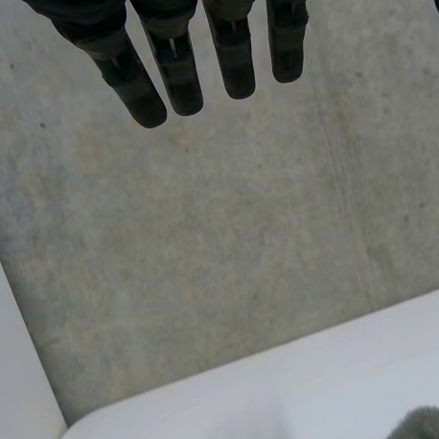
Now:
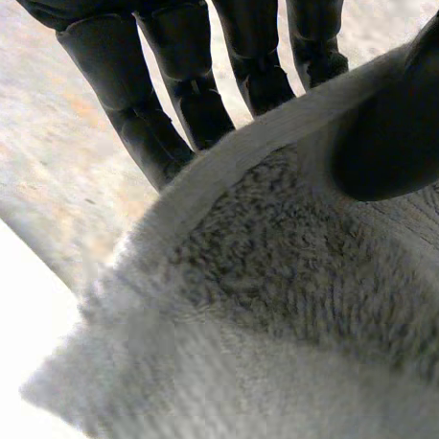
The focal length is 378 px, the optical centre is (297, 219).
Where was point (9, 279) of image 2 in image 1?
out of view
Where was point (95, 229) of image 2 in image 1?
[35, 156]
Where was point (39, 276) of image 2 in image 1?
out of view
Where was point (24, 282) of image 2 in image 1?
out of view
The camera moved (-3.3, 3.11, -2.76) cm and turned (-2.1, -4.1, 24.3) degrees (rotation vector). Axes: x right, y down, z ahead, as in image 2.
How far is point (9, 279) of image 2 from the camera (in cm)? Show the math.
Match in image 1: out of view, so can't triangulate
Depth ≈ 59.7 cm
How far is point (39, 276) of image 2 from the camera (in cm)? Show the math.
Match in image 1: out of view, so can't triangulate
Depth ≈ 61.4 cm
